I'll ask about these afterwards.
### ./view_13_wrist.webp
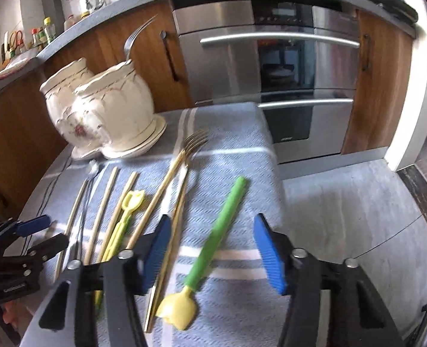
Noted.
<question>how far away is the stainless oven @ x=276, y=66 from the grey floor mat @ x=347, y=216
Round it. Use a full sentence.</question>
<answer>The vector from the grey floor mat @ x=347, y=216 to the stainless oven @ x=276, y=66 has a length of 25 inches.</answer>
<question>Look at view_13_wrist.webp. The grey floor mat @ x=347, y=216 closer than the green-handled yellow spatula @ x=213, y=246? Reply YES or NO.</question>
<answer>NO</answer>
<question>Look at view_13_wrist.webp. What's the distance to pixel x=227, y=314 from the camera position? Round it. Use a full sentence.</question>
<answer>Pixel x=227, y=314 has a depth from the camera of 4 inches.</answer>
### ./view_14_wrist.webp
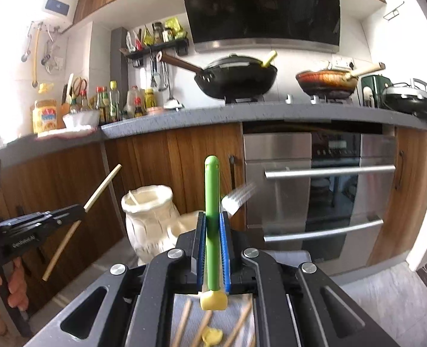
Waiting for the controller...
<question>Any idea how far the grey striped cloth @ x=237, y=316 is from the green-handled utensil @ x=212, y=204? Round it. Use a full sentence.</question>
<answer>Taking depth into account, the grey striped cloth @ x=237, y=316 and the green-handled utensil @ x=212, y=204 are 8 inches apart.</answer>
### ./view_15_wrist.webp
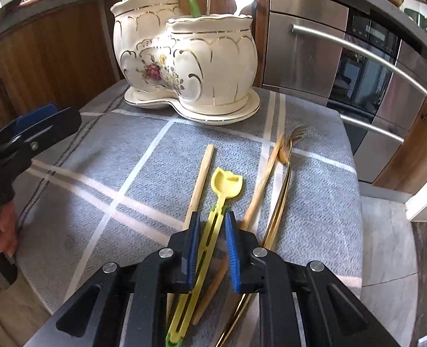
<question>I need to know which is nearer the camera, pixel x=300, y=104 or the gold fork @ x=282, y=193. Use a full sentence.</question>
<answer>Between pixel x=300, y=104 and the gold fork @ x=282, y=193, the one closer to the camera is the gold fork @ x=282, y=193.</answer>
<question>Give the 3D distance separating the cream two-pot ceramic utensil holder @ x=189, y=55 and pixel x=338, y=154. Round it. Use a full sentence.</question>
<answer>The estimated distance from pixel x=338, y=154 to the cream two-pot ceramic utensil holder @ x=189, y=55 is 7 inches.</answer>
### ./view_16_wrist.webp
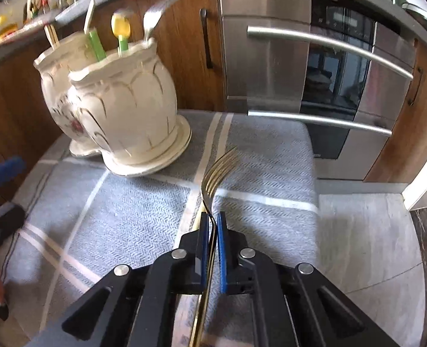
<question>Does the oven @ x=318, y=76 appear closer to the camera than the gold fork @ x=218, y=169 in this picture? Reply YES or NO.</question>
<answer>NO</answer>
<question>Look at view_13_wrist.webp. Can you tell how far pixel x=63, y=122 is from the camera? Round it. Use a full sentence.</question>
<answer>Pixel x=63, y=122 has a depth from the camera of 7 inches.</answer>
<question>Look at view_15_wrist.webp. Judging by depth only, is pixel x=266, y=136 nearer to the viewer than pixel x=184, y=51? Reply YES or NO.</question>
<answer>NO</answer>
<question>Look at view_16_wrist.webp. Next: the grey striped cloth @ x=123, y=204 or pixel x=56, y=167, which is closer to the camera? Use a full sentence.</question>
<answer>Between the grey striped cloth @ x=123, y=204 and pixel x=56, y=167, the one that comes first in depth is the grey striped cloth @ x=123, y=204.</answer>
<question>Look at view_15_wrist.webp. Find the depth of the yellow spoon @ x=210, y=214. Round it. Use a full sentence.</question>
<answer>The camera is separated from the yellow spoon @ x=210, y=214 by 5 inches.</answer>
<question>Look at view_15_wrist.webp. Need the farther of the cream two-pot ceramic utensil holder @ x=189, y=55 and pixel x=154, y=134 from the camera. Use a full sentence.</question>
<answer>In terms of distance to the camera, between the cream two-pot ceramic utensil holder @ x=189, y=55 and pixel x=154, y=134 the larger belongs to pixel x=154, y=134.</answer>
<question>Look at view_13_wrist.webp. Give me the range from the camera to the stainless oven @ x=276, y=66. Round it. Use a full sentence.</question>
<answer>Looking through the camera, the stainless oven @ x=276, y=66 is about 18 inches away.</answer>
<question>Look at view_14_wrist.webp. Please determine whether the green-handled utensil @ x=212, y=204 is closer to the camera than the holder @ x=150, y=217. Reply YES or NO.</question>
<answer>YES</answer>
